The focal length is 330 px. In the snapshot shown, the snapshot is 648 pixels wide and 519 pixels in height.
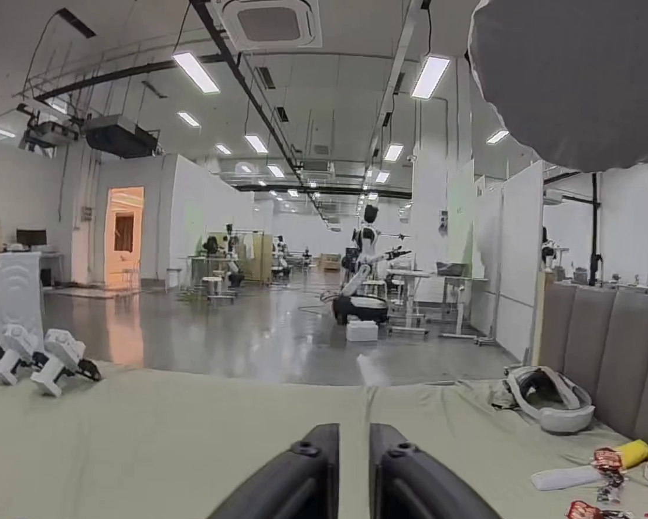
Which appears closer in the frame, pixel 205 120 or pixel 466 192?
pixel 466 192

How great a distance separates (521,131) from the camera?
3.312 feet

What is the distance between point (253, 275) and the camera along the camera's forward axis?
23.105 ft

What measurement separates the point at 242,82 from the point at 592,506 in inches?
229.83

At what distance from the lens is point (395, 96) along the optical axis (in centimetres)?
649.3

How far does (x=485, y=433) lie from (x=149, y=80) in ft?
25.532

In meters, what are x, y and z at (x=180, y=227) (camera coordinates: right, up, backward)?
(-3.110, 0.735, -6.832)

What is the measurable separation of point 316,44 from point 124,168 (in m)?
5.572

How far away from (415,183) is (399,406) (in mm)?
5667

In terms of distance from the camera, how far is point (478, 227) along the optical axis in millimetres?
3913

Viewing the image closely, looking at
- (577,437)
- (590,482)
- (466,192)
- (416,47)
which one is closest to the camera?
(590,482)

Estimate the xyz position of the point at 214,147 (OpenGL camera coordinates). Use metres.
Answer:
(-2.686, 2.741, -7.646)

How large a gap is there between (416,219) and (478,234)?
2.050 metres

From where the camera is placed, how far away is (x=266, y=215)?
7.426 meters

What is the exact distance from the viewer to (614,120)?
771 mm

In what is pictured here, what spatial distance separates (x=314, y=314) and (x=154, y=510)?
14.476ft

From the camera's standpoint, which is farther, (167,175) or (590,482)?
(167,175)

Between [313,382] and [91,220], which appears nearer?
[313,382]

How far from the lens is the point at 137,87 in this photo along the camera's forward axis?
230.06 inches

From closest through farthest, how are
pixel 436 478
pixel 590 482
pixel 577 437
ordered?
pixel 436 478 < pixel 590 482 < pixel 577 437

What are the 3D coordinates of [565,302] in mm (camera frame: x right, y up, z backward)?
(729, -116, -830)

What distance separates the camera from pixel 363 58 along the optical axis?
5785mm

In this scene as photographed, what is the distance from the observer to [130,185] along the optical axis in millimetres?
6667
